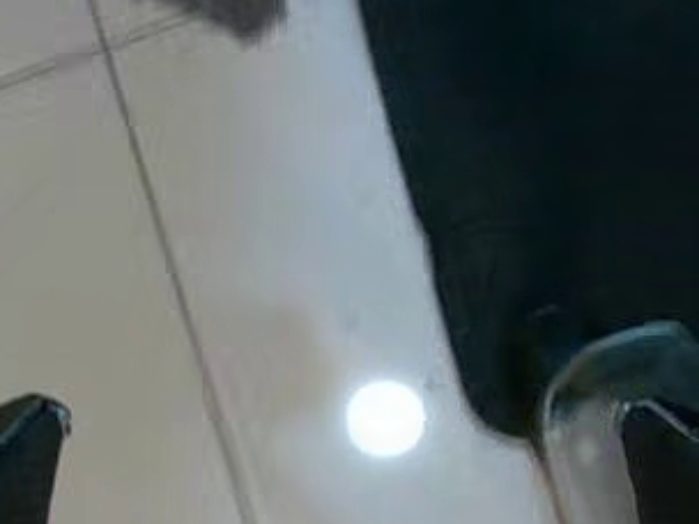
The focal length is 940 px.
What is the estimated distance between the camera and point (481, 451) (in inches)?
23.43

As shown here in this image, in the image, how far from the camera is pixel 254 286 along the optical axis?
24.03 inches

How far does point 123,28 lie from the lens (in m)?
0.61

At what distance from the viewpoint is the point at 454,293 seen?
23.42 inches

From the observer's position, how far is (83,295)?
24.41 inches

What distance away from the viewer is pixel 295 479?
60.9 centimetres

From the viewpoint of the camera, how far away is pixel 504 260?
590 millimetres

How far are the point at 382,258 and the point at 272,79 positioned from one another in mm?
136

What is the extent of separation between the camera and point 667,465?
106mm

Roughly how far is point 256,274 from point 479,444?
0.18 metres

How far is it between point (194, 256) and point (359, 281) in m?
0.11

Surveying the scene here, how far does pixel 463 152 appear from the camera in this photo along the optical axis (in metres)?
0.59

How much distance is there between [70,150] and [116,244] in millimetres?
71

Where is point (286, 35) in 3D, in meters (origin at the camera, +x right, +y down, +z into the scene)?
(-0.042, -0.146, 0.603)

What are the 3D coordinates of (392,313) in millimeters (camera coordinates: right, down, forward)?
(26, 33, 601)

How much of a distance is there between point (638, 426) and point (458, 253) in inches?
18.85

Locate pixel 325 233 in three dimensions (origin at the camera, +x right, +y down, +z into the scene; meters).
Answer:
(-0.017, -0.019, 0.606)
